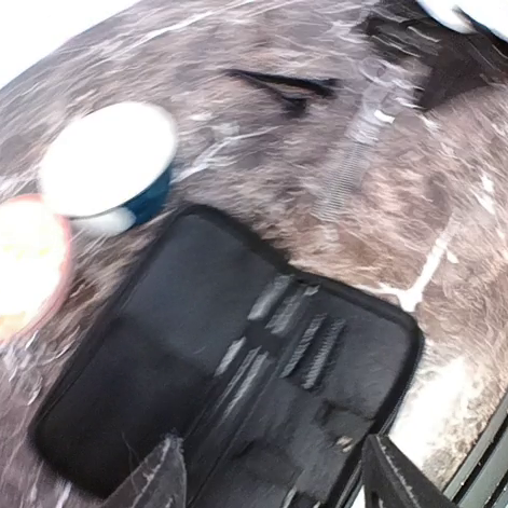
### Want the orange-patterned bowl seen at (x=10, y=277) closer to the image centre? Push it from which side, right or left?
left

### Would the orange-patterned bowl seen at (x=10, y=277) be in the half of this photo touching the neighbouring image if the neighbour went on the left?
yes

